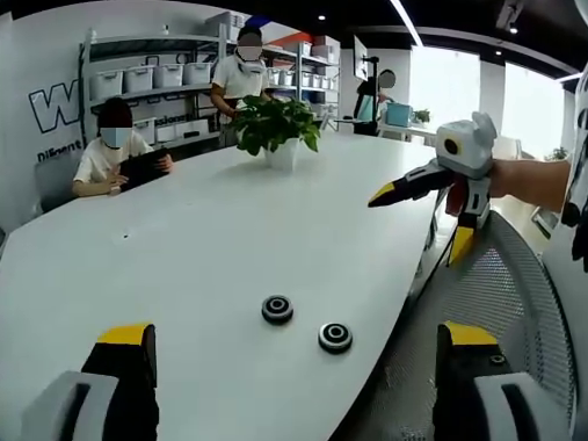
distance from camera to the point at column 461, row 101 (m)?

Its depth is about 3.828 m.

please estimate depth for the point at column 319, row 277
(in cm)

It's about 40.4 cm away.

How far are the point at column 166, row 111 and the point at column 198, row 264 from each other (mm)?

Best guess: 2766 mm.

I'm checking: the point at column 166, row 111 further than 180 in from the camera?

Nope

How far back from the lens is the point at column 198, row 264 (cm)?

I'd say 44.0 cm.

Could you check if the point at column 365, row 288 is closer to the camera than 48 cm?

Yep

